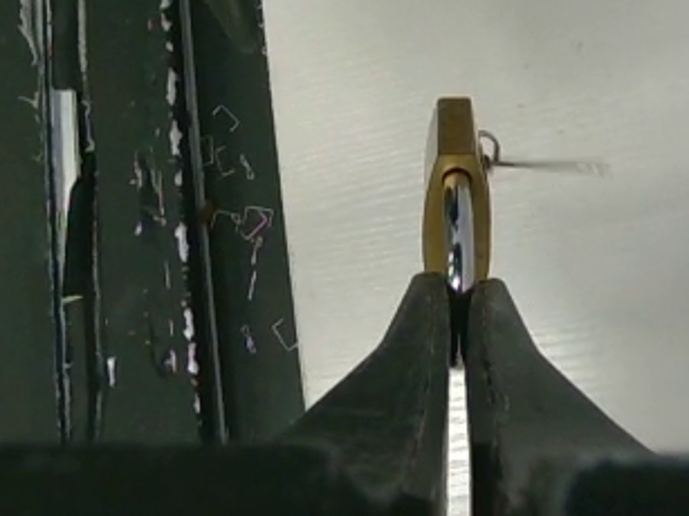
Question: Given 70 cm, is pixel <194, 360> nearer the camera than that? Return JSON.
Answer: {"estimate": true}

Question: Find the difference in distance from the camera, pixel <21, 7> versus pixel <580, 149>. Give it in cm. Return JSON.
Answer: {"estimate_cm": 8.8}

Question: Say the depth of pixel <613, 137>. Give it in cm. Return JSON.
Answer: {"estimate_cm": 33.2}

Question: is pixel <337, 319> further away than 60 cm from cam
Return JSON.
Answer: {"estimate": false}

